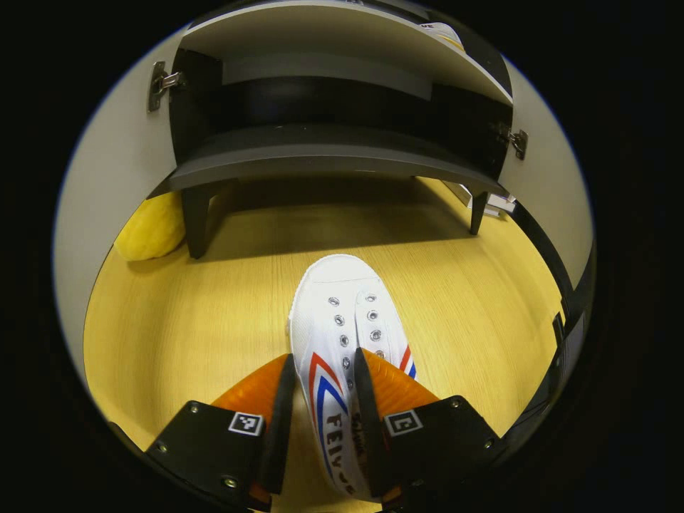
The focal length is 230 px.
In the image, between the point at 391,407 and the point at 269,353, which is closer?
the point at 391,407

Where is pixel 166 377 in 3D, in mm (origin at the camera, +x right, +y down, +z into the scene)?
(-158, 127, 132)

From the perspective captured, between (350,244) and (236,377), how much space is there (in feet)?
0.707

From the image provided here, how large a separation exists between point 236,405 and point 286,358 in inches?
2.32

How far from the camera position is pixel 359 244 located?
290 millimetres

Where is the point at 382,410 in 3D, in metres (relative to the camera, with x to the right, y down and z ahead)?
(0.020, 0.077, 0.077)

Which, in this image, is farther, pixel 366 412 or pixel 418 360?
pixel 418 360

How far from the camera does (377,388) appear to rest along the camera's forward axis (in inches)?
3.78

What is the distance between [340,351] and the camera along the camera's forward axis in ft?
0.461

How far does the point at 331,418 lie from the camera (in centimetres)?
10.7

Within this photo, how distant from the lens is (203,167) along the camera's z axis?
0.500 ft

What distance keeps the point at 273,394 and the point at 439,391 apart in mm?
156

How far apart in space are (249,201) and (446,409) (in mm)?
372

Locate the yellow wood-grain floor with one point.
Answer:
[188,320]

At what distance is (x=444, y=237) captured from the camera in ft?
1.076

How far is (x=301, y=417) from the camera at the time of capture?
0.411ft

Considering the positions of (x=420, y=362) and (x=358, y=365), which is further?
(x=420, y=362)

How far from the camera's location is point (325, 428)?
10.2cm
